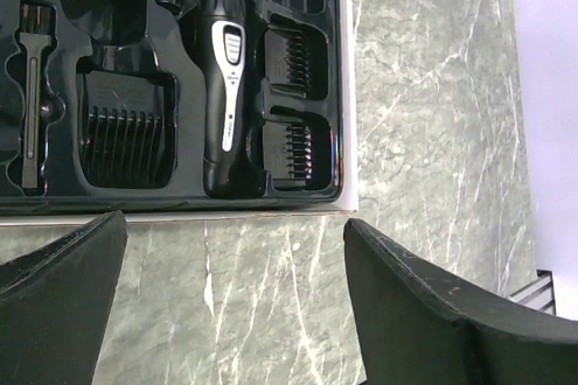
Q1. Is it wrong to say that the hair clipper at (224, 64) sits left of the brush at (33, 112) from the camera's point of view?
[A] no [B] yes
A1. [B] yes

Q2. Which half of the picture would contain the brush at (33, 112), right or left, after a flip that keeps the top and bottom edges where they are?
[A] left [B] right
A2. [B] right

